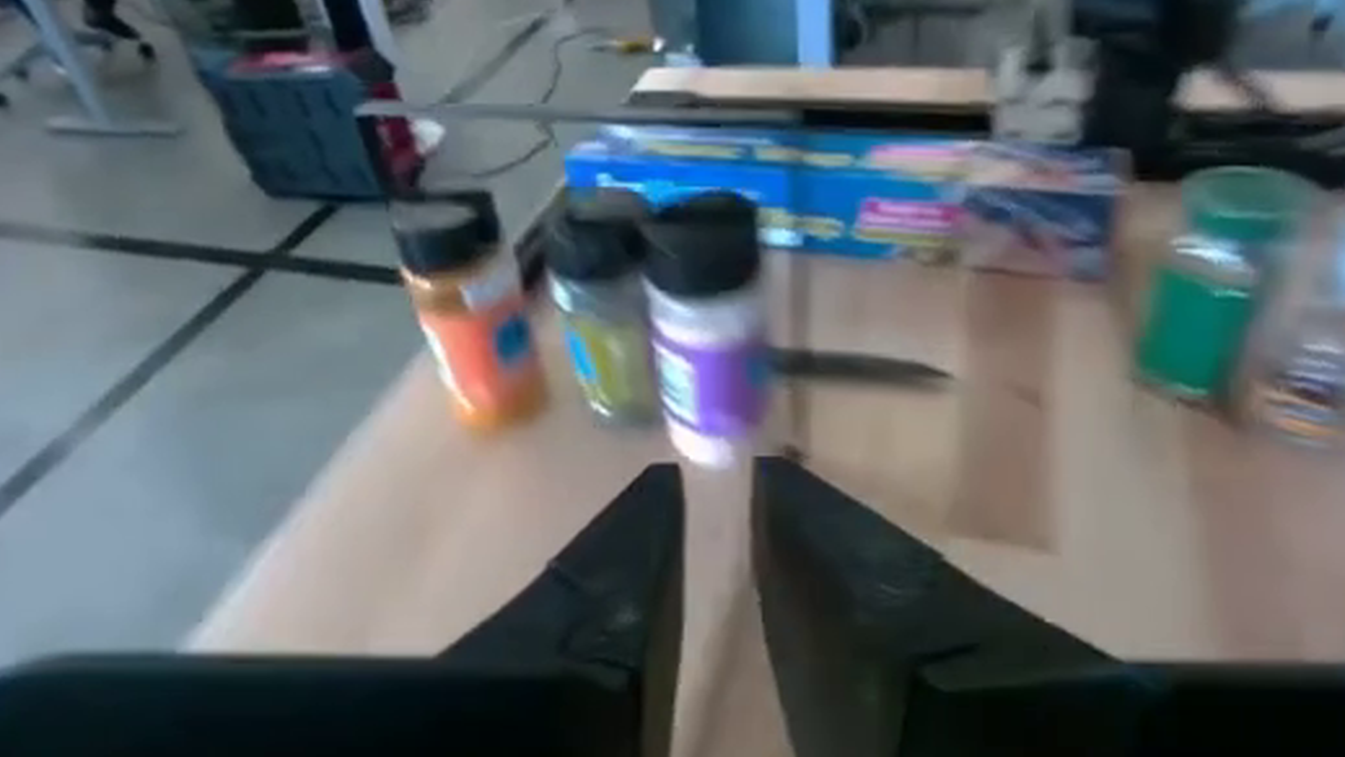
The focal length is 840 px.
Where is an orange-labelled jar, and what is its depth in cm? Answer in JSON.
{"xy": [462, 278], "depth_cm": 35.0}
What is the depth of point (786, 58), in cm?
227.3
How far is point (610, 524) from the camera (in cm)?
8.4
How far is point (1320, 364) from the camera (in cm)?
35.9
